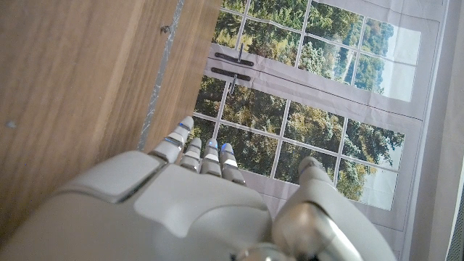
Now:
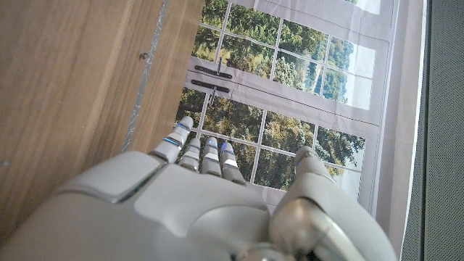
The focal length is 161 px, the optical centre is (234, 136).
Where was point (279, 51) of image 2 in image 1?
[306, 35]
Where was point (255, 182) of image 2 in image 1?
[276, 176]
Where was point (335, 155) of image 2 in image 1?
[367, 152]
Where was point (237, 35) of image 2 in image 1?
[260, 19]
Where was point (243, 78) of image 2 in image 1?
[266, 66]
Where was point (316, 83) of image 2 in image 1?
[347, 71]
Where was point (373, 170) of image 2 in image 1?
[413, 171]
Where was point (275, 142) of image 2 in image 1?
[298, 135]
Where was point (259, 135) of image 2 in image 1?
[282, 126]
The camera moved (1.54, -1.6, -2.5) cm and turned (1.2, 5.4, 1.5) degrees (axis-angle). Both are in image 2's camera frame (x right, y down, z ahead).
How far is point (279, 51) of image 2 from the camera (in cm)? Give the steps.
Match in image 1: (306, 35)
Lens distortion: small, but non-square pixels can throw off triangulation
Estimated depth ≈ 58.5 cm
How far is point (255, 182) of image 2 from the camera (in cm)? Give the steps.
Match in image 1: (276, 176)
Lens distortion: small
Without the rotation = (276, 176) rotated by (-1.2, -5.4, -1.5) degrees = (261, 178)
Disparity in x = 261 - 255 = 6 px, too small to triangulate
Estimated depth ≈ 52.5 cm
